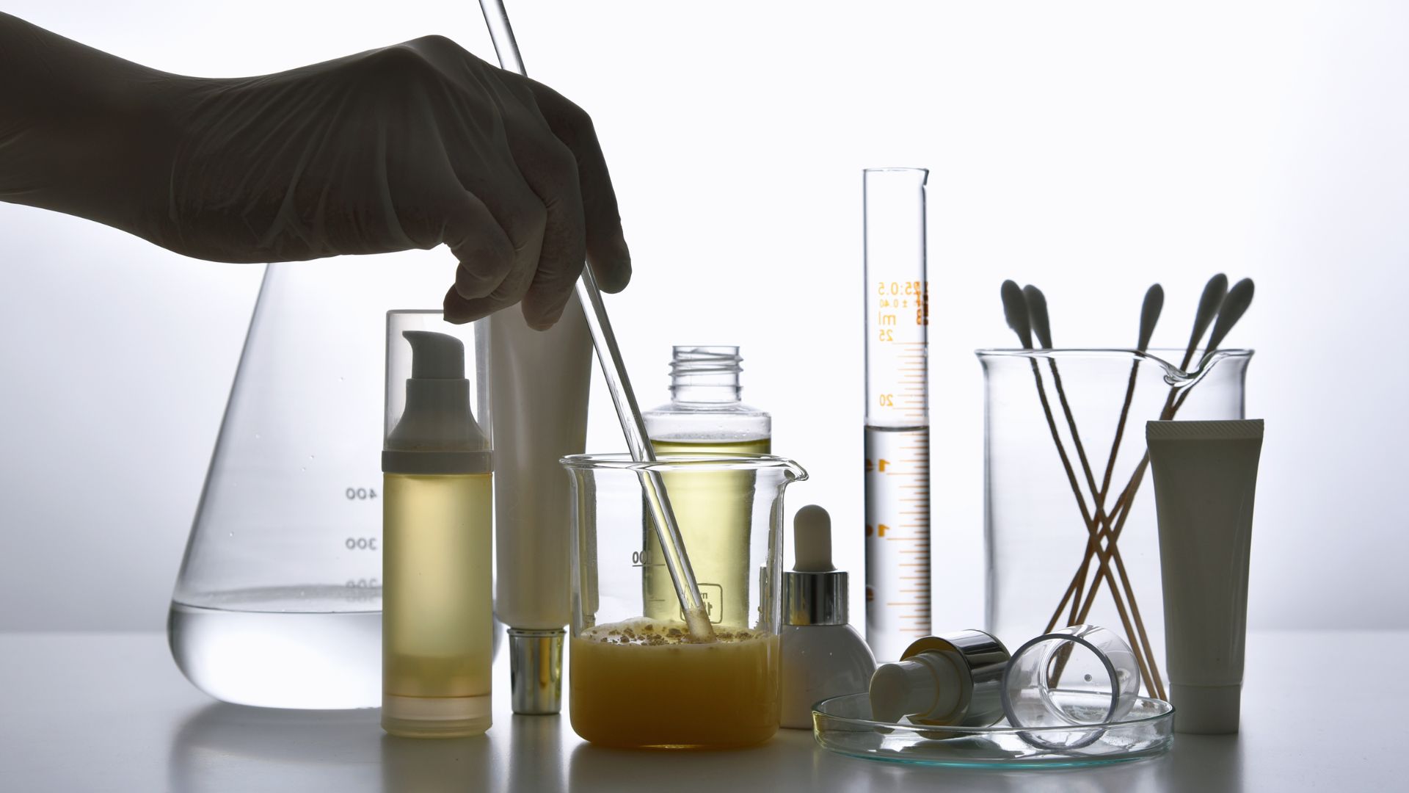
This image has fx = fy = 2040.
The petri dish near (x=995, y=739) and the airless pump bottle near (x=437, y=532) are 165mm apart.
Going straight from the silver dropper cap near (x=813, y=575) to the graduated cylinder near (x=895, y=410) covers 108mm.
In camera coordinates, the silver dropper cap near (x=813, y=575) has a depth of 594mm.
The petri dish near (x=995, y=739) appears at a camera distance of 555mm.
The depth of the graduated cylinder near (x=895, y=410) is 686mm.
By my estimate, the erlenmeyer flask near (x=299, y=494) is 617mm from the camera.
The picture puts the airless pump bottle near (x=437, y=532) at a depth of 575mm.
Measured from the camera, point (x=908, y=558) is 673mm away.
